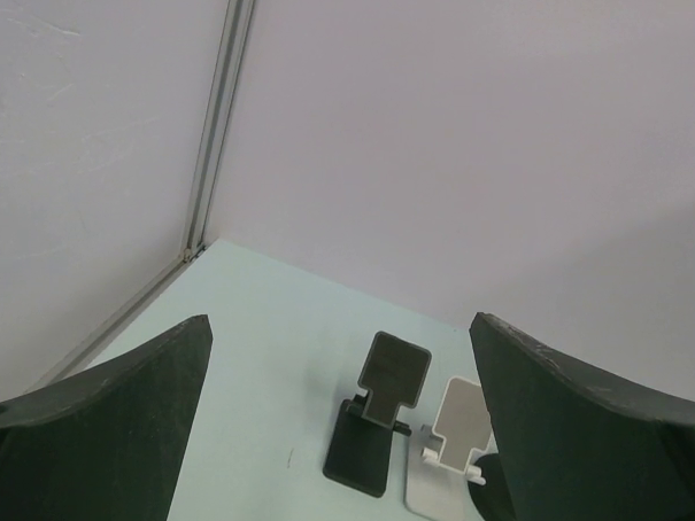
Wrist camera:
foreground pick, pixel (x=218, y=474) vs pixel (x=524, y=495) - Pixel (x=524, y=495)
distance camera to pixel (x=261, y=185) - 75.6 cm
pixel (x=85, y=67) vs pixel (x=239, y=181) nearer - Pixel (x=85, y=67)
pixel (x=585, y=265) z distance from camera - 73.6 cm
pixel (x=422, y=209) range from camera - 73.5 cm
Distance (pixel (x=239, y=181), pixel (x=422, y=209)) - 31.0 cm
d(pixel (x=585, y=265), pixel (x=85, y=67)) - 73.6 cm
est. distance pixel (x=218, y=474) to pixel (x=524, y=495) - 39.6 cm
